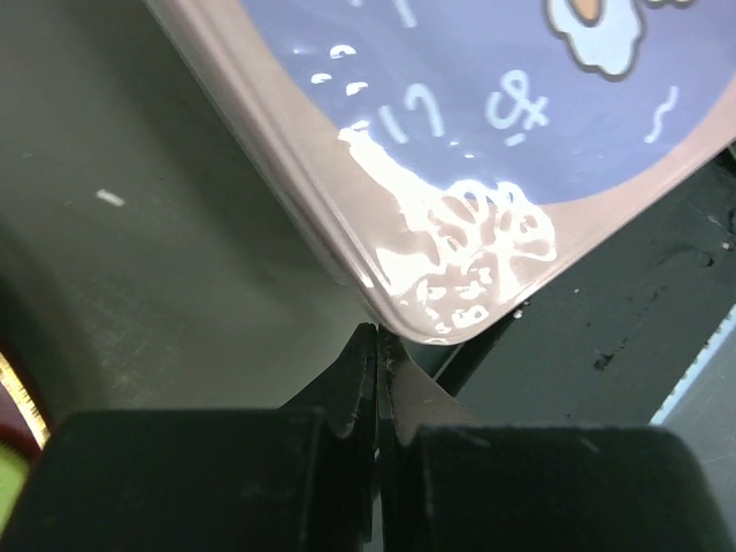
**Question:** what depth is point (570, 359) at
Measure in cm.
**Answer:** Point (570, 359) sits about 22.3 centimetres away.

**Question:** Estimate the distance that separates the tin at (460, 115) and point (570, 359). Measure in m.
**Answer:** It's about 0.160 metres.

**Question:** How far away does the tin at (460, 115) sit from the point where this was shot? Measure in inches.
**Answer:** It's about 4.3 inches away.

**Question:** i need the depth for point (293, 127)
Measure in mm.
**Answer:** That's 97 millimetres.

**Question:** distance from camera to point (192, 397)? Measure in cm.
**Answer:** The depth is 16.8 centimetres.

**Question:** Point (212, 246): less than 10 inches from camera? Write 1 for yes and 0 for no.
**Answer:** 1

